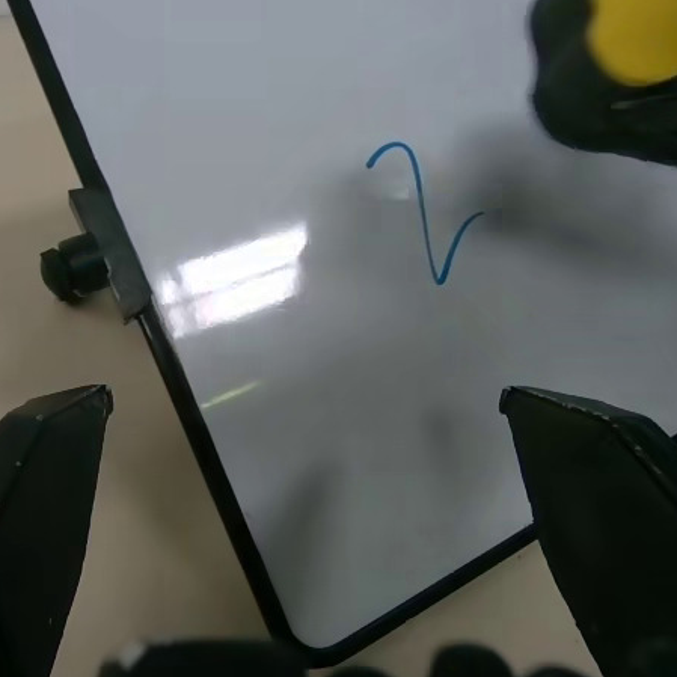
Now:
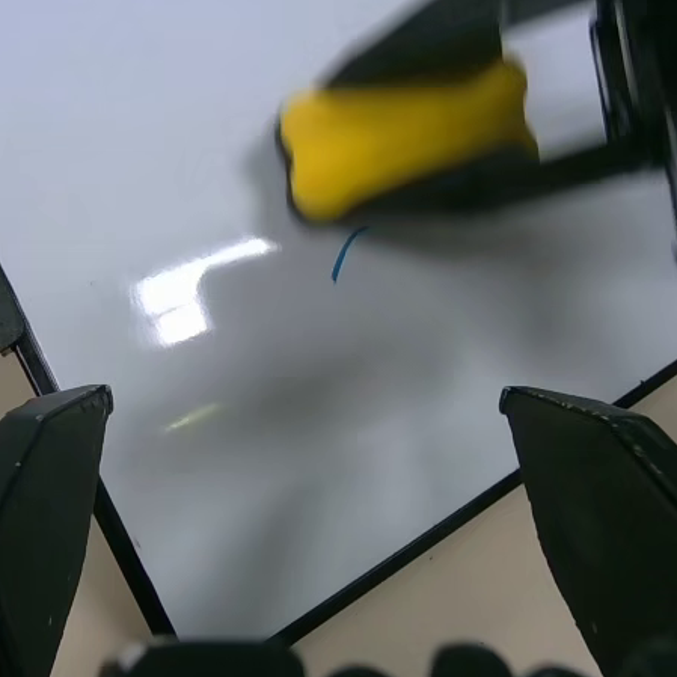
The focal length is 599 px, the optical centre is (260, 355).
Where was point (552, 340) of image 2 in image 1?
[652, 347]
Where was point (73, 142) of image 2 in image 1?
[199, 115]
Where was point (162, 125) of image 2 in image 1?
[285, 104]
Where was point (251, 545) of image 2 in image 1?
[350, 529]
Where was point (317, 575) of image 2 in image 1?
[411, 564]
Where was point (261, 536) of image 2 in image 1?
[360, 521]
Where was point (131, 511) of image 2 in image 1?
[239, 487]
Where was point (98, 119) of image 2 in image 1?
[225, 94]
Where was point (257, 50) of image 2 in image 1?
[379, 33]
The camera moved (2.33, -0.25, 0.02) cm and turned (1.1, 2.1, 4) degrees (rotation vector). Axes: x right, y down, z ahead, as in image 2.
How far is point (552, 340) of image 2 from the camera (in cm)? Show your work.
Match in image 1: (652, 347)
Lens distortion: small
With the camera's turn undone = (652, 347) rotated by (-1.1, -2.1, -4) degrees = (620, 333)
Shift in x = 620 - 552 = 68 px
Pixels from centre = 620 - 260 = 360 px
Depth = (focal length * move right - pixels from centre * move ahead) / shift = (599 * 2.33 - 360 * 0.02) / 68 = (1395.67 - 7.2) / 68 = 1388.47 / 68 = 20.4 cm
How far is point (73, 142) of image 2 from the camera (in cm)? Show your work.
Match in image 1: (199, 115)
Lens distortion: small
With the camera's turn undone = (199, 115) rotated by (-1.1, -2.1, -4) degrees = (161, 133)
Shift in x = 161 - 73 = 88 px
Pixels from centre = 161 - 260 = -99 px
Depth = (focal length * move right - pixels from centre * move ahead) / shift = (599 * 2.33 - (-99) * 0.02) / 88 = (1395.67 - (-1.98)) / 88 = 1397.65 / 88 = 15.9 cm
